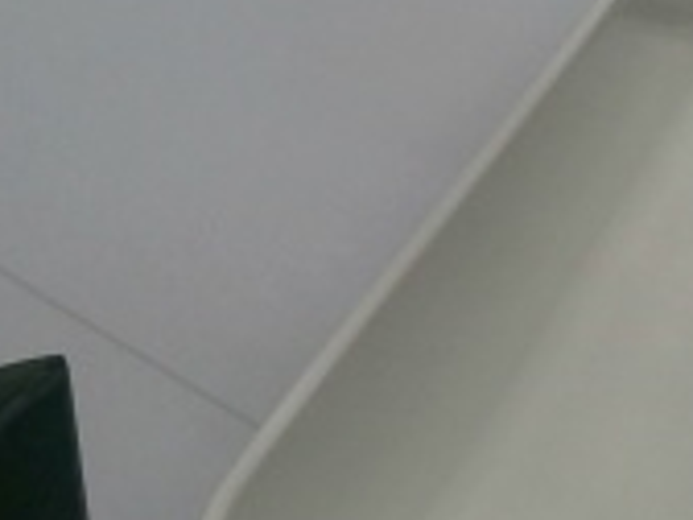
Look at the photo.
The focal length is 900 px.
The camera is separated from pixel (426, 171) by 27.7 centimeters.
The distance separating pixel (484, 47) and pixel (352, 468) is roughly 18.8 centimeters.
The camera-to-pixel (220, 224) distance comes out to 27.6 centimeters.
